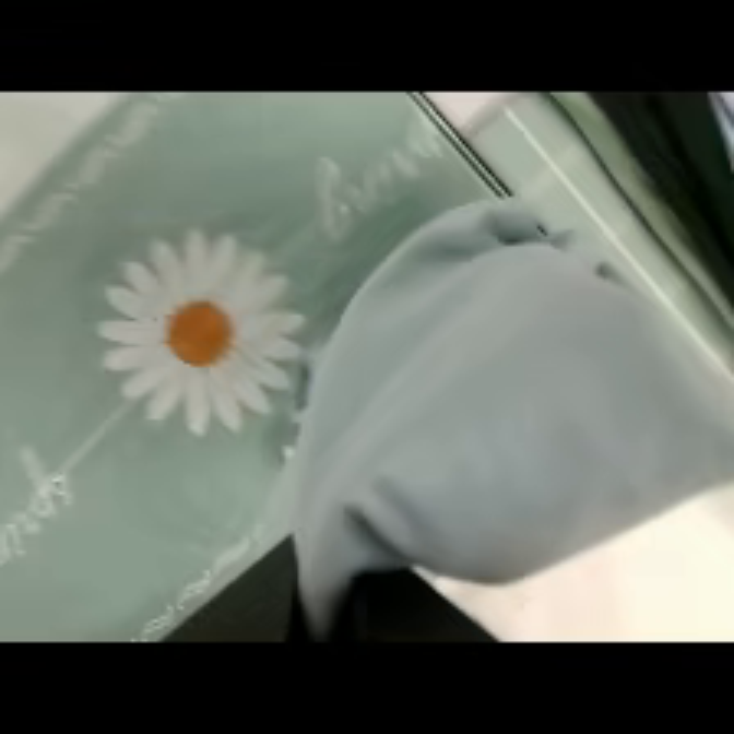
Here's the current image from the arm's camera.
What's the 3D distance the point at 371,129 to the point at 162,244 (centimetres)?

Approximately 14.3 cm.

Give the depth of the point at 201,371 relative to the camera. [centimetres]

Approximately 46.9 cm.

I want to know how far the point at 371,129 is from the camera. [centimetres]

Approximately 44.5 cm.

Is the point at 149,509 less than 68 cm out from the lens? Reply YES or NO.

YES.

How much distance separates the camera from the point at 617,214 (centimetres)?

Approximately 45.1 cm.

